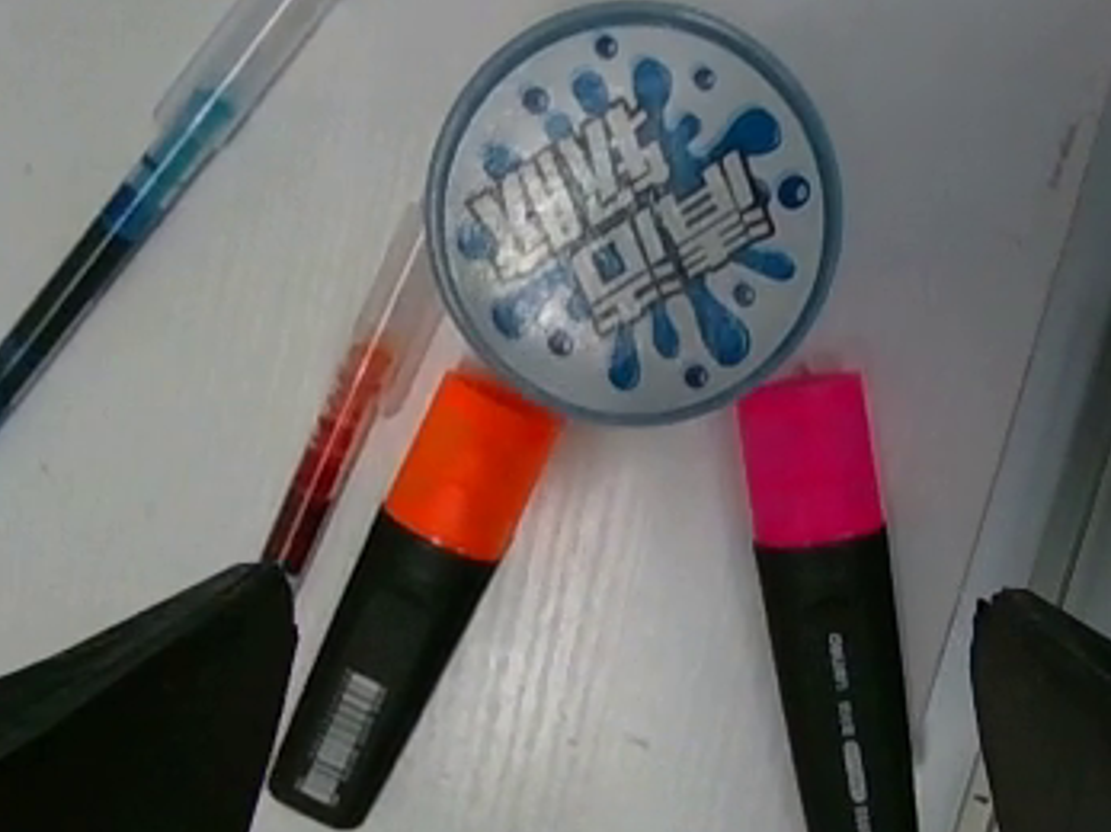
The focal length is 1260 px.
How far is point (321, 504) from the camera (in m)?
0.268
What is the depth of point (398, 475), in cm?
26.0
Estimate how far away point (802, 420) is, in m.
0.250
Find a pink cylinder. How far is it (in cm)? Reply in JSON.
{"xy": [808, 443], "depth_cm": 25.0}
